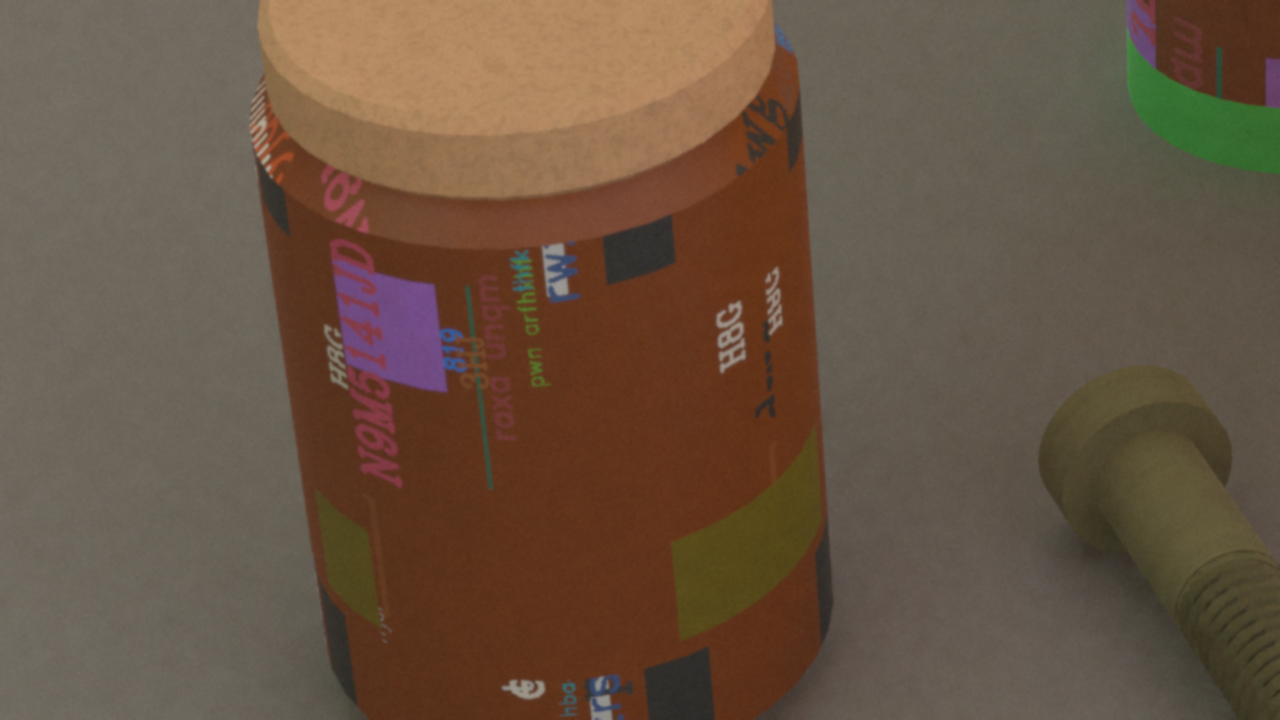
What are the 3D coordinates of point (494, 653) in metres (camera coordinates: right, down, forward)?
(-0.023, 0.047, 0.740)

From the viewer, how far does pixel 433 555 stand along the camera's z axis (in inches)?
28.83

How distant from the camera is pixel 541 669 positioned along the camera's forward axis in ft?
2.428

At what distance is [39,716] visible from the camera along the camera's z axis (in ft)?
2.574

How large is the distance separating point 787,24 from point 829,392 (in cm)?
12.9

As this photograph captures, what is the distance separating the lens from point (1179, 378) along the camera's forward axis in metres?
0.792

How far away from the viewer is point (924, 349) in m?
0.852

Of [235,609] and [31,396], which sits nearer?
[235,609]

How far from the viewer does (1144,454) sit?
0.780 metres

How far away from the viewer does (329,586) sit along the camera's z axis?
0.761 m

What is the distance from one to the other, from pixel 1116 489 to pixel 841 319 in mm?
97

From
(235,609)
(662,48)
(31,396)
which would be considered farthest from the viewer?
(31,396)

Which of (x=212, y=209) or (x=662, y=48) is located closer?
(x=662, y=48)

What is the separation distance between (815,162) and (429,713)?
0.631 feet

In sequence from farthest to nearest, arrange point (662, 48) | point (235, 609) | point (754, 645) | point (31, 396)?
point (31, 396) > point (235, 609) > point (754, 645) > point (662, 48)

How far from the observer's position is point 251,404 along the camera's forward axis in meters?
0.854

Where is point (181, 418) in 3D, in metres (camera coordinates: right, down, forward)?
(-0.084, 0.011, 0.852)

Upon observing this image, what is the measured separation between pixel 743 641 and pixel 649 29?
108 millimetres

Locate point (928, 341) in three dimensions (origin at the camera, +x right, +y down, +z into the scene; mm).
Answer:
(53, -3, 854)

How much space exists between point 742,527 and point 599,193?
71mm

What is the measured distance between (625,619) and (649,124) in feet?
0.289

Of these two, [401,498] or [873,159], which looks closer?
[401,498]

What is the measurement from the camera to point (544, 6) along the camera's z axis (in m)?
0.711
